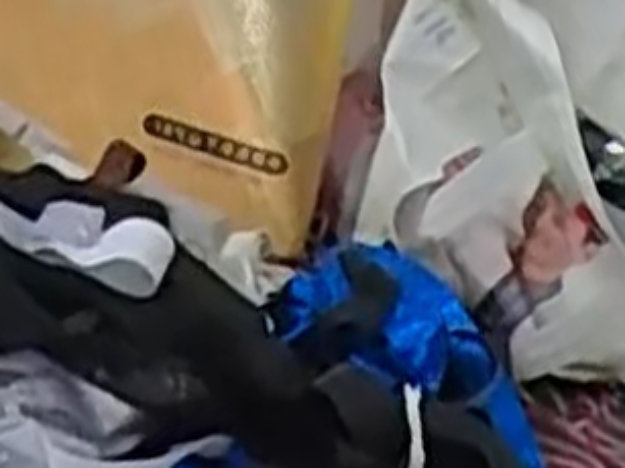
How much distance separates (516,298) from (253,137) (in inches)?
8.13

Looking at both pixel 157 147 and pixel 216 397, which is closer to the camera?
pixel 216 397

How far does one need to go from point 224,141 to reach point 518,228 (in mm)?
197

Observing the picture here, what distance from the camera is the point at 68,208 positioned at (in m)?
0.64

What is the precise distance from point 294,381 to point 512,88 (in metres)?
0.31

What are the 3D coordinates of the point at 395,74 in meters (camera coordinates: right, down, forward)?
(0.049, -0.094, 0.905)

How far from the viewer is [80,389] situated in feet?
2.00

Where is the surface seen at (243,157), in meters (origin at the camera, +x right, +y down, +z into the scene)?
(-0.043, -0.048, 0.967)

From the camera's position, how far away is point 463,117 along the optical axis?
0.91 metres

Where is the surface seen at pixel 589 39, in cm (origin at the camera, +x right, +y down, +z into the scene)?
(15.9, -11.2, 88.5)

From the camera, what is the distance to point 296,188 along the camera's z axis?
3.284ft

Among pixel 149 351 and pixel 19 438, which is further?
pixel 149 351

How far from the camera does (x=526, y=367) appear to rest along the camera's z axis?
832 mm

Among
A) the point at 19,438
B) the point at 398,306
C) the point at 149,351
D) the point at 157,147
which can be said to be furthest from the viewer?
the point at 157,147

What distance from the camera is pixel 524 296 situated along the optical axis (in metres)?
0.89

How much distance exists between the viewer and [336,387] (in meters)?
0.64

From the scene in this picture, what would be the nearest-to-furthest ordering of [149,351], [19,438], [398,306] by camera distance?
1. [19,438]
2. [149,351]
3. [398,306]

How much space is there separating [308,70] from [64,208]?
1.188ft

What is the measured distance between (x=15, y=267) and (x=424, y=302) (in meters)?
0.24

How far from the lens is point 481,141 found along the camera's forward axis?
35.37 inches

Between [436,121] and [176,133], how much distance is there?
0.16 metres

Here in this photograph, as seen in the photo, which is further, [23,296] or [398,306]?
[398,306]

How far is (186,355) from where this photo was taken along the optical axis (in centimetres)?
62.1
